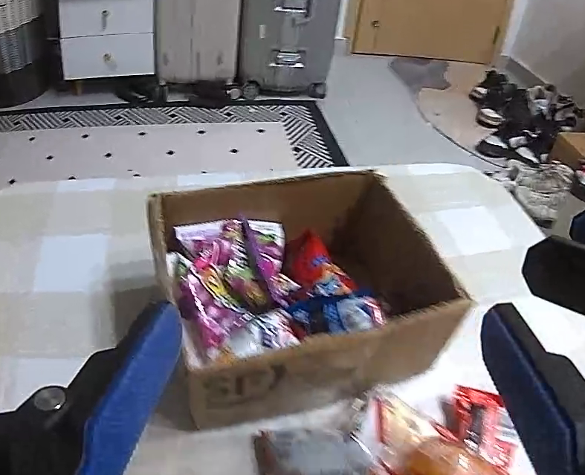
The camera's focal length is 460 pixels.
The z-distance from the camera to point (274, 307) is 41.8 cm.
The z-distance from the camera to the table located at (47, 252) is 52.3 cm.
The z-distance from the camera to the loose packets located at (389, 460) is 34.2 cm.
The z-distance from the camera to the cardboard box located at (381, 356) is 37.5 cm.
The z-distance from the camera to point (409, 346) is 37.9 cm.
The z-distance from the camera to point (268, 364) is 32.2 cm.
